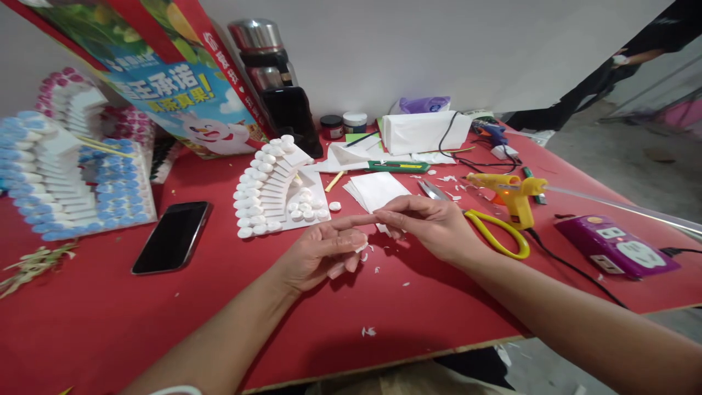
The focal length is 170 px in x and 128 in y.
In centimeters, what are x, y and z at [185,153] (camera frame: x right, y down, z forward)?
(-41.2, -14.8, 42.6)

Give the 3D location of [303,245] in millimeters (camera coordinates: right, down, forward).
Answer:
(-46, 63, 170)

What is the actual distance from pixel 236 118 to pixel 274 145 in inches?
4.48

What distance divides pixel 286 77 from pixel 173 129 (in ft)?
0.768

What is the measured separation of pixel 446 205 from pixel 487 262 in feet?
0.267

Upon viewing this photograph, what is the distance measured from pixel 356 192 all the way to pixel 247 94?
0.307 meters

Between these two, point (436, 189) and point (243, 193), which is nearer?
point (243, 193)

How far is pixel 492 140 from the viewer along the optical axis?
401 mm

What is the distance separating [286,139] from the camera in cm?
28.3

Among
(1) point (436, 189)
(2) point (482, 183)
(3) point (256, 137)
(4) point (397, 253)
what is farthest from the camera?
(3) point (256, 137)

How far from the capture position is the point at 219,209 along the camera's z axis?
311 mm

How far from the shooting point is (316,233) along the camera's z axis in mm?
202

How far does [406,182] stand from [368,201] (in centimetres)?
10.1

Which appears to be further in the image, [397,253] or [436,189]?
[436,189]

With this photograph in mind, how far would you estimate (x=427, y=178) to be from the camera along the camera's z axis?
1.130 ft

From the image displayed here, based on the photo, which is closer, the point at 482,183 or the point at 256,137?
the point at 482,183

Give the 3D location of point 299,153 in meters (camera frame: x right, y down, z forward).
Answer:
(-0.085, -0.099, 0.286)

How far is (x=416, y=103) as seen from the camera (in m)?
0.382

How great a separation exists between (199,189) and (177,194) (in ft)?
0.125

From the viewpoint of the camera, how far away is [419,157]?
1.247ft

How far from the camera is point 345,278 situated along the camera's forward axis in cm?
23.0

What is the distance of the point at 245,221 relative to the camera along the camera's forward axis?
0.870ft

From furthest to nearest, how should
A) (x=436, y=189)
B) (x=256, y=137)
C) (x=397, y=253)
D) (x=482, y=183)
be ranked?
(x=256, y=137) > (x=436, y=189) > (x=482, y=183) > (x=397, y=253)
